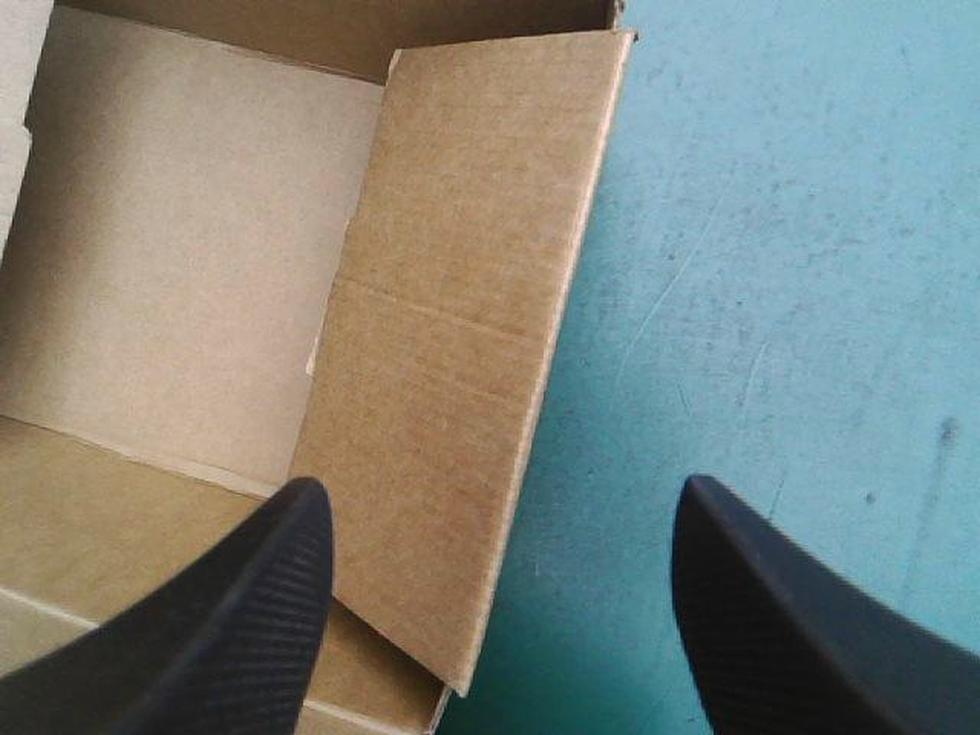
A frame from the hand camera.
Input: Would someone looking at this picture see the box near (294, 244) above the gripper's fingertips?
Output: Yes.
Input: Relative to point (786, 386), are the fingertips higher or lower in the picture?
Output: Lower.
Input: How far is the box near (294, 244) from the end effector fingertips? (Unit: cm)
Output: 22.0 centimeters.
